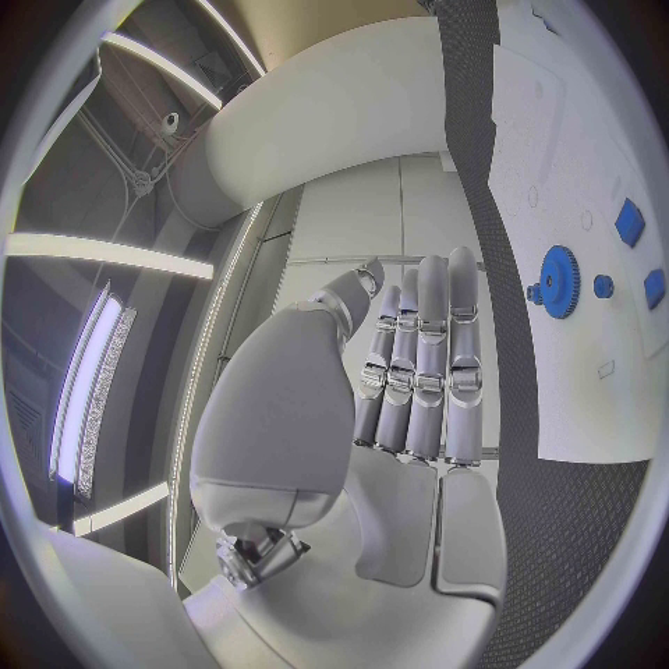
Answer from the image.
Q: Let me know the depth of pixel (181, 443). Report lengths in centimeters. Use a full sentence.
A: The camera sees pixel (181, 443) at a depth of 108.7 centimeters.
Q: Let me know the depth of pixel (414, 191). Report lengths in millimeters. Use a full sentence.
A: The z-distance from the camera to pixel (414, 191) is 1210 millimeters.
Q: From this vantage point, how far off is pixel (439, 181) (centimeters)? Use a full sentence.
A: The z-distance from the camera to pixel (439, 181) is 116.8 centimeters.
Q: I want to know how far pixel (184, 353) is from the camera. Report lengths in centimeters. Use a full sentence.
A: Measured from the camera, pixel (184, 353) is 121.8 centimeters away.
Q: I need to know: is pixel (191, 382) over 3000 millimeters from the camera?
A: Nope.
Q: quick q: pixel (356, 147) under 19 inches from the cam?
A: Nope.
